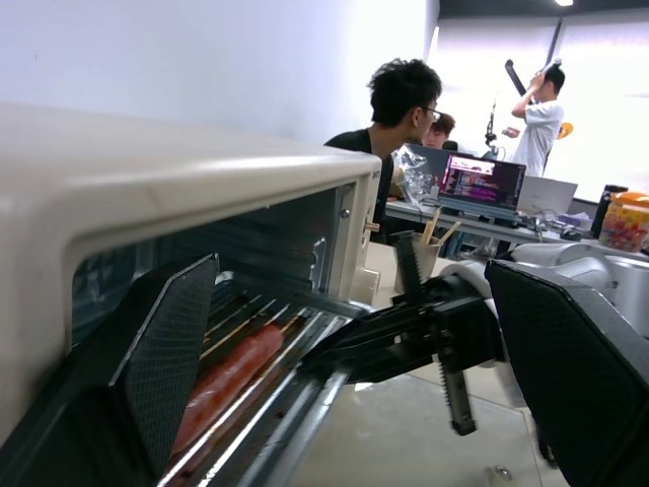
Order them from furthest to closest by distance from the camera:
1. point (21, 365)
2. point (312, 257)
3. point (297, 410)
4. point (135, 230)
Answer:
point (312, 257), point (297, 410), point (135, 230), point (21, 365)

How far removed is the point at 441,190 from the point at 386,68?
626 mm

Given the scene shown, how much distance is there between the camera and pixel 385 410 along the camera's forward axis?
0.33m

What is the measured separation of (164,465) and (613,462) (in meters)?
0.07

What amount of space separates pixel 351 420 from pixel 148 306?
0.881ft

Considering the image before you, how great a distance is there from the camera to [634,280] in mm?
254

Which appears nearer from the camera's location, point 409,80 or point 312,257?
point 312,257

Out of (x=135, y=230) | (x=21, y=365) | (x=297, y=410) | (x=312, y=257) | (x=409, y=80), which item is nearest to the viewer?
(x=21, y=365)

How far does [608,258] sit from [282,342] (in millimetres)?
228

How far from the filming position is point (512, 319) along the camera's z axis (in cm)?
9.0

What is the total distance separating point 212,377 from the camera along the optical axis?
222mm

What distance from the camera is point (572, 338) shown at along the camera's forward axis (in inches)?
2.70

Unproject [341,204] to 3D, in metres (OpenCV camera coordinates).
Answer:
(0.015, -0.034, 0.338)

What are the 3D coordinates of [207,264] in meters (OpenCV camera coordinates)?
(-0.029, 0.005, 0.099)

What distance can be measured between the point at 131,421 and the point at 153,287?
2.5 cm

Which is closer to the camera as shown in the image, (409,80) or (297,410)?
(297,410)

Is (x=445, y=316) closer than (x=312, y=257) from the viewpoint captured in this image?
Yes

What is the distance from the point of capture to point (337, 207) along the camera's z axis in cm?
34.1

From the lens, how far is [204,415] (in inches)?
7.87

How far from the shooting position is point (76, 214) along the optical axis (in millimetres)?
81

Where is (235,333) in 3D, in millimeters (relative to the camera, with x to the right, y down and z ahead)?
(-66, 66, 297)

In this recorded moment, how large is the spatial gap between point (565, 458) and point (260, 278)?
0.34m

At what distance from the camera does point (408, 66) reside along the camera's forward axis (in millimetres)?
962
